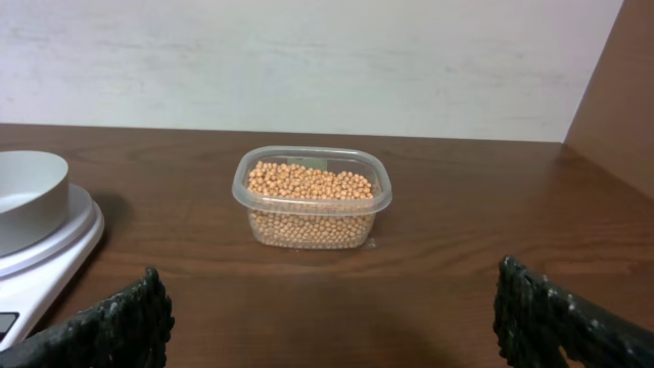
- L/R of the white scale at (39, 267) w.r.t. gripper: left
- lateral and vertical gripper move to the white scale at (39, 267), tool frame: 0.24 m to the left, 0.11 m down
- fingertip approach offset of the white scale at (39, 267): 0.15 m
